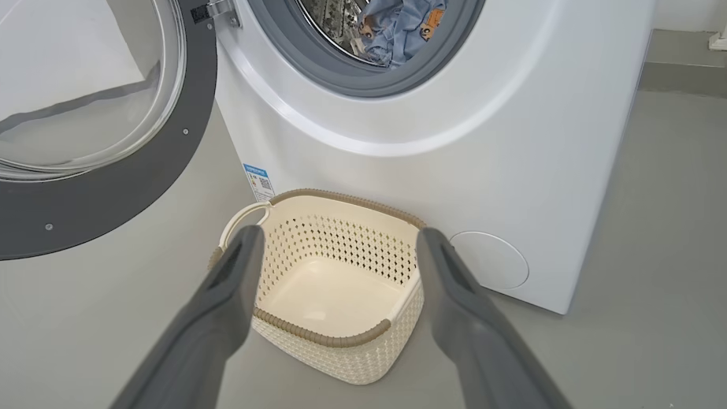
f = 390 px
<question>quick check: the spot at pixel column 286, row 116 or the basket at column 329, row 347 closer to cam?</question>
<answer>The basket at column 329, row 347.</answer>
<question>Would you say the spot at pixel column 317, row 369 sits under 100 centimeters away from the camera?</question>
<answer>Yes.</answer>
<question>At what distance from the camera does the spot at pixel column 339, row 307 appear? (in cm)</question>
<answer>Roughly 60.3 centimeters.</answer>
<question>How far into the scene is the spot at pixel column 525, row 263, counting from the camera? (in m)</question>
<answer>Roughly 0.494 meters.</answer>
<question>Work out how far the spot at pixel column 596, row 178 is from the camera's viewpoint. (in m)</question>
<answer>Roughly 0.381 meters.</answer>
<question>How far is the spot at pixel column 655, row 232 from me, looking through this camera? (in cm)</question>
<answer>Roughly 63.4 centimeters.</answer>
